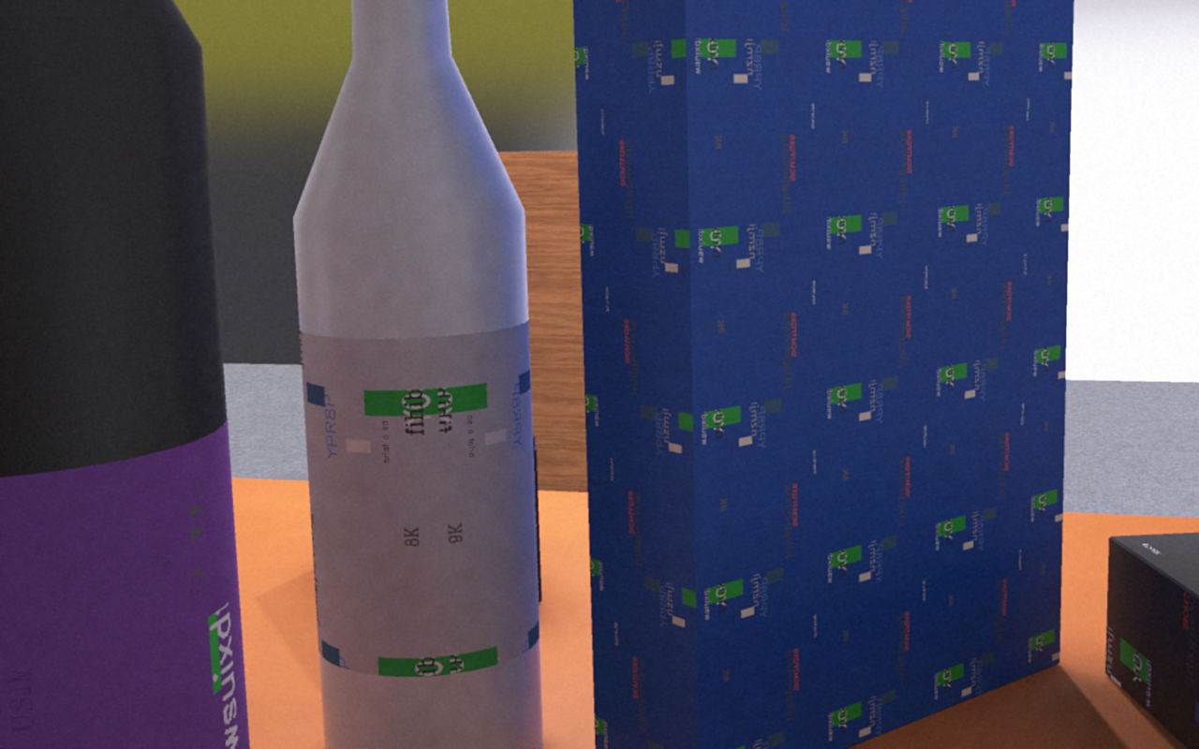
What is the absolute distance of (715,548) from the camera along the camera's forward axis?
0.483m

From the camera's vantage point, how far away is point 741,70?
46.8cm

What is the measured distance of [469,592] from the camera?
19.74 inches

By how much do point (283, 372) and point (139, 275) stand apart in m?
5.116

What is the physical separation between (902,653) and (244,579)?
348 mm

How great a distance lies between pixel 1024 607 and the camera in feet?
1.935

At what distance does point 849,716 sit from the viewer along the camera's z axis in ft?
1.746

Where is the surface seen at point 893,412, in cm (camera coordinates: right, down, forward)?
(10.0, 1.3, 52.9)

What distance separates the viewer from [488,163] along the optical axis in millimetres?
499

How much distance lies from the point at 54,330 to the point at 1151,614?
1.341ft

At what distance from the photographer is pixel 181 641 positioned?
30.7 cm

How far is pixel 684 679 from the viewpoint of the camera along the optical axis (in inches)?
19.27

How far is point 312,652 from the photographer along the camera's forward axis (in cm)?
64.8

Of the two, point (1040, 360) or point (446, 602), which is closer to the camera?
point (446, 602)

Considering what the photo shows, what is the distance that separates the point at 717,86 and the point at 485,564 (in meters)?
0.168

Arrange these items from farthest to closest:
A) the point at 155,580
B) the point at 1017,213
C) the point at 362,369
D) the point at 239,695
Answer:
1. the point at 1017,213
2. the point at 362,369
3. the point at 239,695
4. the point at 155,580

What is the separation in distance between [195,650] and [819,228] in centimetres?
25.9

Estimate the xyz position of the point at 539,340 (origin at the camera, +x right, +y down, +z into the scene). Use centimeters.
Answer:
(-8.9, -5.1, 231.0)

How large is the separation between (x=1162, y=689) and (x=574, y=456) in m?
1.796

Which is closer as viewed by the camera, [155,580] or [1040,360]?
[155,580]

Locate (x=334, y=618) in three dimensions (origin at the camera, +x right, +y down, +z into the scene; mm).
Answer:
(-87, 80, 511)

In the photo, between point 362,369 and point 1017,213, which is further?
point 1017,213

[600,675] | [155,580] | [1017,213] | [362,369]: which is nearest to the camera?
[155,580]
